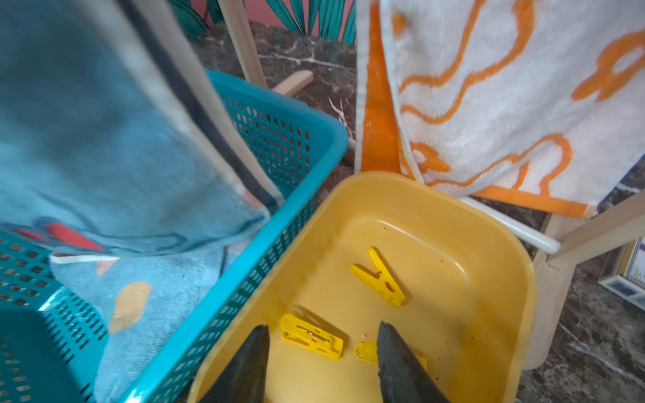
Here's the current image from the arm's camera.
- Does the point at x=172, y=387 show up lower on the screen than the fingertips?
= Yes.
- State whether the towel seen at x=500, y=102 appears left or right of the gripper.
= right
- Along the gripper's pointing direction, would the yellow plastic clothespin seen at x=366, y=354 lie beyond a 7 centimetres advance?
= No.
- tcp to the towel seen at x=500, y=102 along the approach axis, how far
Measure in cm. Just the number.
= 8.6
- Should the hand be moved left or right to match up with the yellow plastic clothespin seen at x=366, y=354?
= right
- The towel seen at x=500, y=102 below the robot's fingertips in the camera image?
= No.
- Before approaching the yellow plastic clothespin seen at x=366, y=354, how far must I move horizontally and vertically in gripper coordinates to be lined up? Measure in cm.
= right: 3.9, down: 10.2
